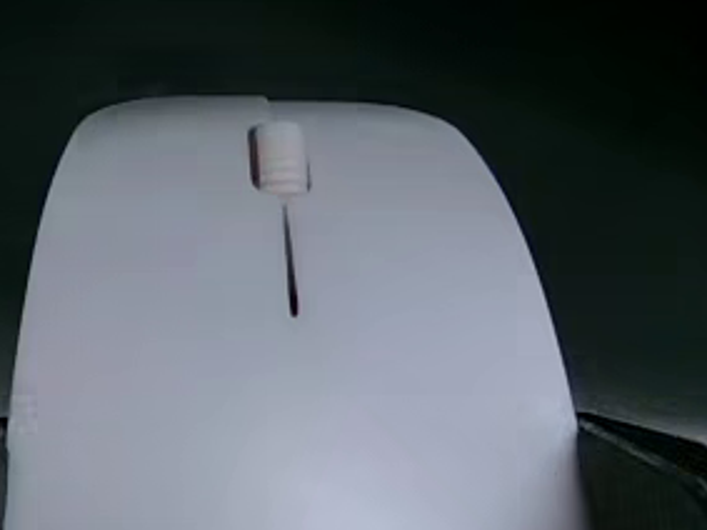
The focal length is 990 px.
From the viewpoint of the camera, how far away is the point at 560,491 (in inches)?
3.62

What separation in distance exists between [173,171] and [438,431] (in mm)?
44

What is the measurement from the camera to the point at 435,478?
0.09 m

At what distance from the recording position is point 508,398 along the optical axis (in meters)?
0.10

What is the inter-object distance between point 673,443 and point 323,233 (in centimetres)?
4.1

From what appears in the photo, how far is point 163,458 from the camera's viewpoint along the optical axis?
0.283 feet

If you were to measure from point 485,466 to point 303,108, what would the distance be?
0.185 feet

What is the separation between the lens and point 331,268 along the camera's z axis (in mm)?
104

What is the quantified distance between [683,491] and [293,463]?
0.03 m

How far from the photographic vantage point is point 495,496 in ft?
0.29

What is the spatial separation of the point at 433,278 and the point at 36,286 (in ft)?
0.14

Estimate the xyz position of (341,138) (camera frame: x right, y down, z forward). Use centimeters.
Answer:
(-0.2, -1.5, 12.3)

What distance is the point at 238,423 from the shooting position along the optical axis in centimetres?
8.9

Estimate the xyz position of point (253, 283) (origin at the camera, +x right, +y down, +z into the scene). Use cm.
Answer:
(-1.0, 0.2, 10.1)

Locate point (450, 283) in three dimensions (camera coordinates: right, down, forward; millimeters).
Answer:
(10, 2, 106)

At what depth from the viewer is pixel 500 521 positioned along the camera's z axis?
8.8 centimetres

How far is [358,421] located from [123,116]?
2.16 inches

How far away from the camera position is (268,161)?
0.12 meters
